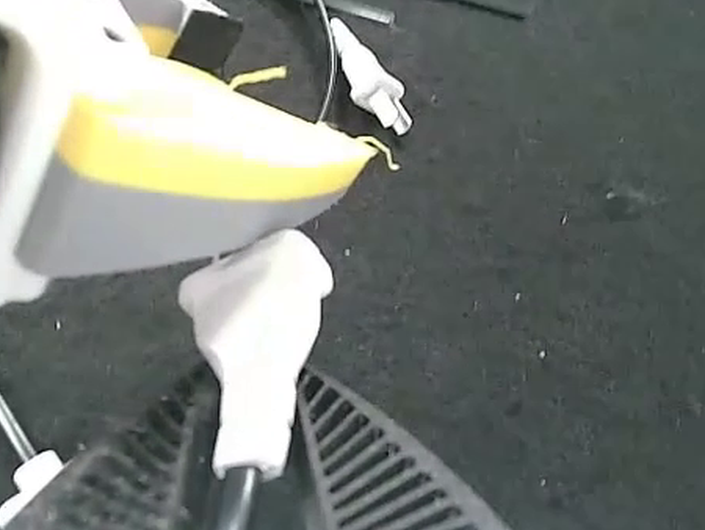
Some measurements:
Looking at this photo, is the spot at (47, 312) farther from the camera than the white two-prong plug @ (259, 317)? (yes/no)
Yes.

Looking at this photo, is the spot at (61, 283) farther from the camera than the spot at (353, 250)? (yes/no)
No.

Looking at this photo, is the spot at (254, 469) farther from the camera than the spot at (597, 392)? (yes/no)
No.

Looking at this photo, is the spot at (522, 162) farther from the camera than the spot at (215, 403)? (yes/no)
Yes.

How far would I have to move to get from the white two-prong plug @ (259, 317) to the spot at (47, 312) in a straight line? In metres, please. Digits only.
0.127

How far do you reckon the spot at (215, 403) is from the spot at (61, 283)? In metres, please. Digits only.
0.129

